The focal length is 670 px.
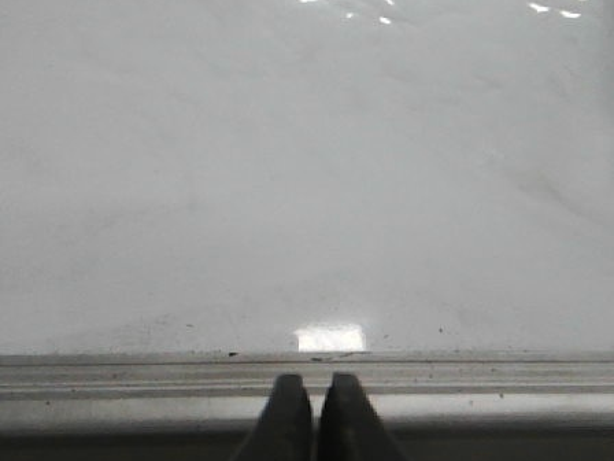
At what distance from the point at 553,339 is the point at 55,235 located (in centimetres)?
14.0

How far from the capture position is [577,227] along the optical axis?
0.194 m

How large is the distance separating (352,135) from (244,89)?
33 mm

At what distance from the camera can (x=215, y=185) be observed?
18.5 cm

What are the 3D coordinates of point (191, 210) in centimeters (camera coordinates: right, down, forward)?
(-3.1, -0.5, 18.4)

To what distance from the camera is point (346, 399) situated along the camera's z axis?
0.329ft

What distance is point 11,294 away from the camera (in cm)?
17.8

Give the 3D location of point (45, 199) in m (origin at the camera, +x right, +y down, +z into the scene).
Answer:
(-0.069, -0.008, 0.180)

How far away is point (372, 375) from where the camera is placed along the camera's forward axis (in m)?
0.184

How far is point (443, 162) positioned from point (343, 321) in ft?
0.175

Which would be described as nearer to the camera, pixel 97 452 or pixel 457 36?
pixel 97 452

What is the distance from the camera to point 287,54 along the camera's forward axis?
0.189 m

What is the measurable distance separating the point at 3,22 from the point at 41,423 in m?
0.105

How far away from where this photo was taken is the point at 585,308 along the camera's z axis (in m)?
0.193

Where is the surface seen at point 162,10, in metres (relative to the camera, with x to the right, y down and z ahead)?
(-0.039, -0.060, 0.186)

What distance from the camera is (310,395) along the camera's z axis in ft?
0.334

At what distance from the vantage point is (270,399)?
0.329 feet

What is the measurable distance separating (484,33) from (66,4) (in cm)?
11.7
